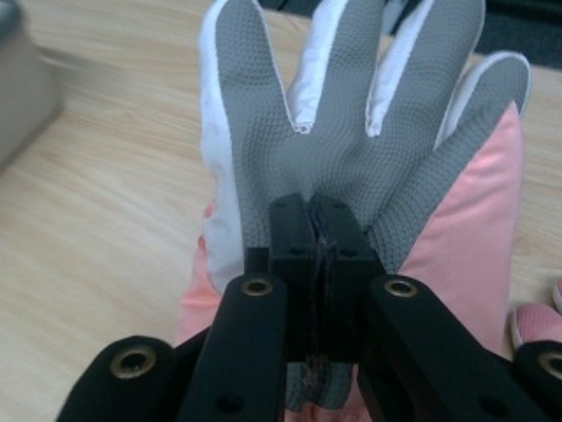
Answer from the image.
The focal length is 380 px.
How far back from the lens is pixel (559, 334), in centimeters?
19.2

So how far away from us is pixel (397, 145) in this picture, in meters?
0.131

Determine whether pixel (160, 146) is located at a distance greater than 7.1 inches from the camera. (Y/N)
Y

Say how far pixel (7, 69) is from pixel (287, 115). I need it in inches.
9.4

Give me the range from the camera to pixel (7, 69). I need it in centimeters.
25.7

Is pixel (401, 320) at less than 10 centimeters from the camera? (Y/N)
Y

